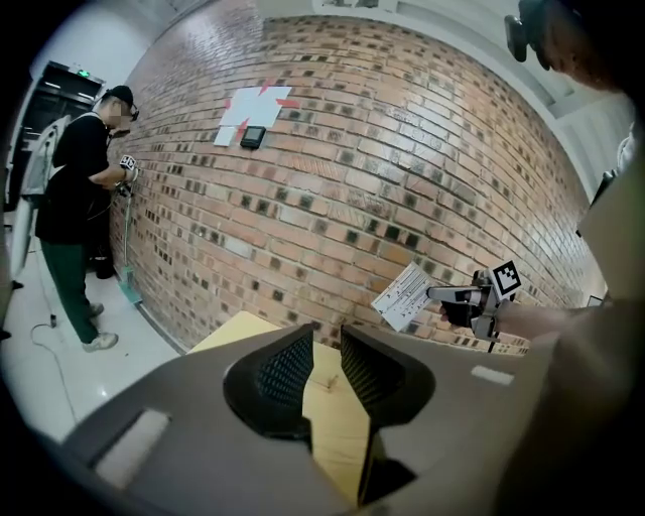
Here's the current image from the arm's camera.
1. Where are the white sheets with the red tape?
On the wall
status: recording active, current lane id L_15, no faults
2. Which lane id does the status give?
The lane id is L_15.
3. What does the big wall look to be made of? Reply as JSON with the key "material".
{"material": "brick"}
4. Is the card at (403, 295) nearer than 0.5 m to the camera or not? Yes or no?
Yes.
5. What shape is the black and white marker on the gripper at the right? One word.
Square
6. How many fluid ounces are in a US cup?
8 fluid ounces
